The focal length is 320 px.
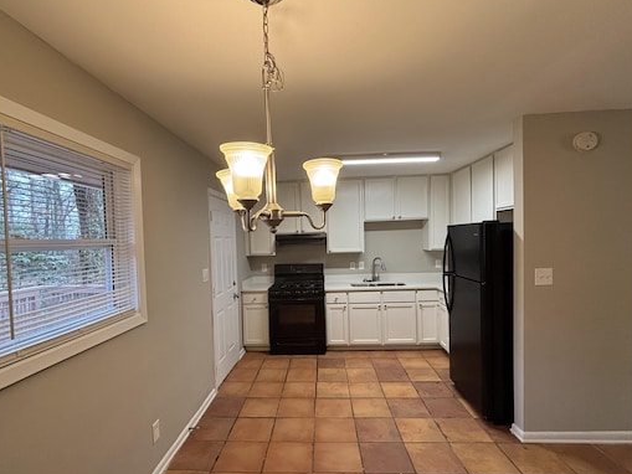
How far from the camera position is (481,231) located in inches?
102

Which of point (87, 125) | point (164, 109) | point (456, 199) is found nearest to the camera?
point (87, 125)

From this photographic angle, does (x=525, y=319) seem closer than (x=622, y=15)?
No

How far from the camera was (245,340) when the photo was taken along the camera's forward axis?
431 cm

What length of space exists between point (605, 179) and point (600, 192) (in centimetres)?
10

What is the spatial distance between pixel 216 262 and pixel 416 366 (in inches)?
102

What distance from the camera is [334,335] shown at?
13.9 feet

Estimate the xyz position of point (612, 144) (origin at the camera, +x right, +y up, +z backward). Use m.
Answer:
(2.05, 0.63, -2.34)

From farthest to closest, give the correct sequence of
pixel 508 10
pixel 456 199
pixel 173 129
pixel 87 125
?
pixel 456 199 > pixel 173 129 > pixel 87 125 > pixel 508 10

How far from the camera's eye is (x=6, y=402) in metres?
1.06

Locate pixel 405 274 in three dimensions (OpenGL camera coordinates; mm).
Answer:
(1316, -579, -4827)

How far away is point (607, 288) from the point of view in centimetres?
234

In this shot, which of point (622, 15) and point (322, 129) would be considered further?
point (322, 129)

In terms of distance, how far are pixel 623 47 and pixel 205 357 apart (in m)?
3.43

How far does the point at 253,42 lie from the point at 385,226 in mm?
3749

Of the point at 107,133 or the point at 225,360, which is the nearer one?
the point at 107,133

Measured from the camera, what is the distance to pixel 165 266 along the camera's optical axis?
2.24m

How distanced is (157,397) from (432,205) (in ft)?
12.8

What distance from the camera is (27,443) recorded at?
1133mm

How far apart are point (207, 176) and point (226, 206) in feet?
2.09

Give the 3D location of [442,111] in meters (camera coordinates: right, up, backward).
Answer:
(0.86, 0.85, -2.28)

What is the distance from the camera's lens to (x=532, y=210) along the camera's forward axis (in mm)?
2377

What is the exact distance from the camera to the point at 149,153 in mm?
2114
